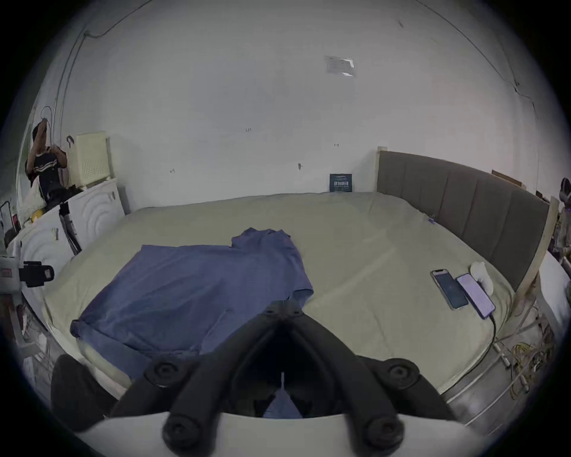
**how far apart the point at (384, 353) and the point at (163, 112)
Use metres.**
I'd say 1.697 metres.

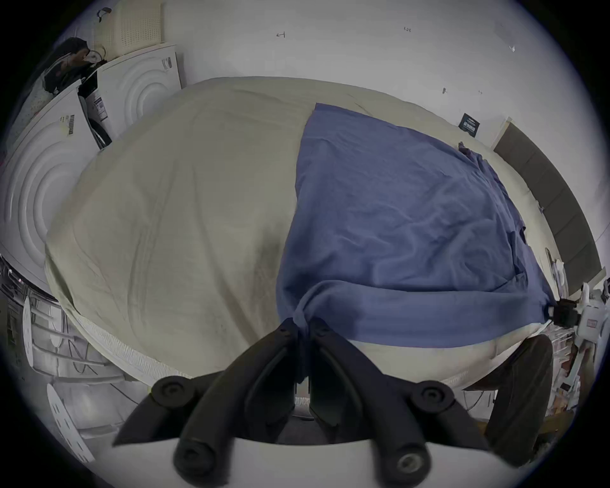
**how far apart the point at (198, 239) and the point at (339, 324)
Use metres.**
I'd say 0.153 metres.

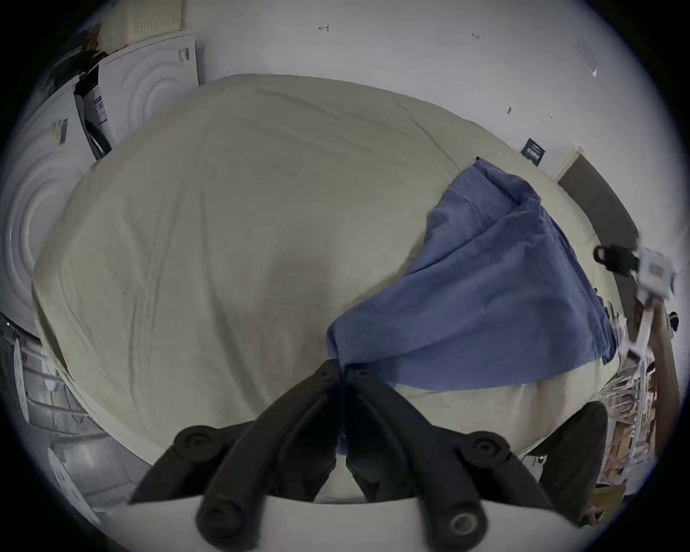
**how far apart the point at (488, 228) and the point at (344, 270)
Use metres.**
I'd say 0.196 metres.

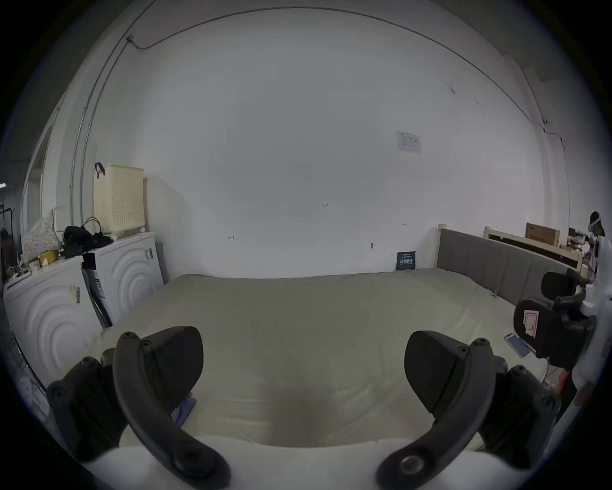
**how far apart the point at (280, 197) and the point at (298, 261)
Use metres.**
I'd say 0.439 metres.

